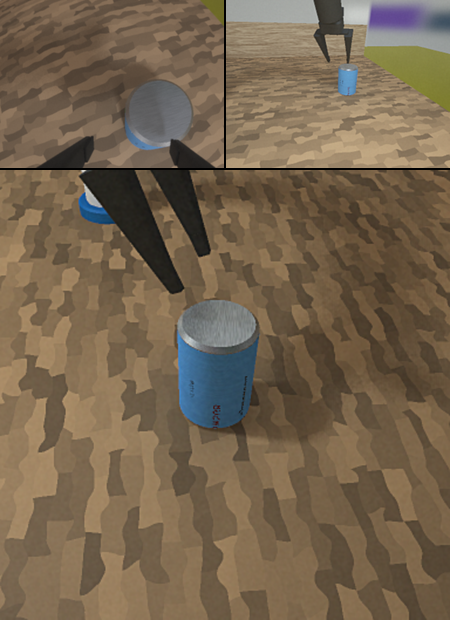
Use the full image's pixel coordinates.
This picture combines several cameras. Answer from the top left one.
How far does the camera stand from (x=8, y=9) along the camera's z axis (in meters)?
0.436

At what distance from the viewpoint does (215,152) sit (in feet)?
0.752

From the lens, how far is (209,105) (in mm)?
265

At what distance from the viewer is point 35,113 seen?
28.4 cm

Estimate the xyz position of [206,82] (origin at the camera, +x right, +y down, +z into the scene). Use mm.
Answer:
(182, -7, 285)

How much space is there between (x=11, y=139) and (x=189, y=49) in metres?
0.402

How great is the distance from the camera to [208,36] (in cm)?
33.2

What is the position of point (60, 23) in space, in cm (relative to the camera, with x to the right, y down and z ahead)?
(-12.7, -14.7, 37.2)

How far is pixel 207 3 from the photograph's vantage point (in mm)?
1328

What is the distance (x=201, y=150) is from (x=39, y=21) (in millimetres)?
466

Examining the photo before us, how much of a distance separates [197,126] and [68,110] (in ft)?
0.752

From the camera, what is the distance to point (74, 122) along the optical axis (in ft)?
0.892

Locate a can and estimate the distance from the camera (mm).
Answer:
(157,114), 158 mm

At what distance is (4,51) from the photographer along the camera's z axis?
357 millimetres
